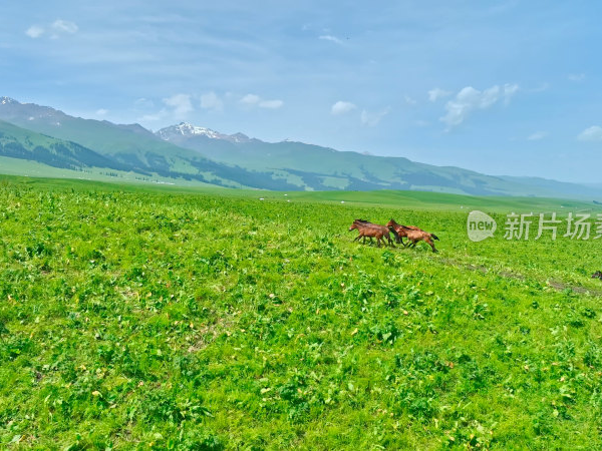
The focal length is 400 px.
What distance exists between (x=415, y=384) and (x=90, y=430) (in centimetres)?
915

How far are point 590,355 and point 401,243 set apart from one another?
17.1 m

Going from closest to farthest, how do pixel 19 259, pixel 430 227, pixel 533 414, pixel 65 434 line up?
pixel 65 434
pixel 533 414
pixel 19 259
pixel 430 227

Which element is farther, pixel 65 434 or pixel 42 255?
pixel 42 255

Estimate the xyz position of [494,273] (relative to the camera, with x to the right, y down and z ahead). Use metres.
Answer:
(11.60, 2.88, 24.77)

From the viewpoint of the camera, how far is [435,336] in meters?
15.1

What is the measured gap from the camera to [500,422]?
1138 cm

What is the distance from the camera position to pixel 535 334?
15.7 metres

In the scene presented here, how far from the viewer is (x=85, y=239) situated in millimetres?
20258

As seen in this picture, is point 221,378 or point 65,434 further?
point 221,378

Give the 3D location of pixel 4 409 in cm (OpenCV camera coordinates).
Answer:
(-785, 488, 1045)

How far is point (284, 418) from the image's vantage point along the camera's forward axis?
36.1 feet

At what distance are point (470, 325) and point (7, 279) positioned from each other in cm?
1869

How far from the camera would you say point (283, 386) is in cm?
1186

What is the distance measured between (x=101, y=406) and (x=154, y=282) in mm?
6968

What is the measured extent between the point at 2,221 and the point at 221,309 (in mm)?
14033

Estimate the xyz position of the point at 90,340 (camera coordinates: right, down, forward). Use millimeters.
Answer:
(-7185, 3931, 13588)

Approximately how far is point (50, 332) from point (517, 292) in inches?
782

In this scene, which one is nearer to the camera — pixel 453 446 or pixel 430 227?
pixel 453 446

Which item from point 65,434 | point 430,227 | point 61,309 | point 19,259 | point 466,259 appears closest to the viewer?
point 65,434

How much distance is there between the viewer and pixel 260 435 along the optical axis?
34.2 ft

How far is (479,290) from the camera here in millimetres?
19015

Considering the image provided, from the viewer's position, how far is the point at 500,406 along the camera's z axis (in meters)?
11.9
